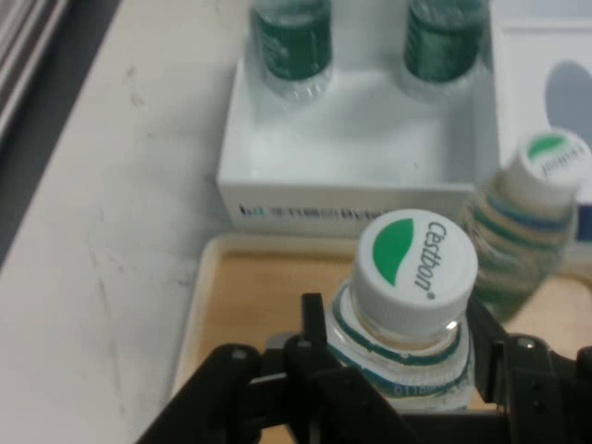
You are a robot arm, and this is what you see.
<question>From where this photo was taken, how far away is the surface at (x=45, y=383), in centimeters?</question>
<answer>41.9</answer>
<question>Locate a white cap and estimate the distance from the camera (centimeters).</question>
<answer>(x=415, y=261), 15.0 centimetres</answer>
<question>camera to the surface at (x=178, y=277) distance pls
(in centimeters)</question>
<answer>44.7</answer>
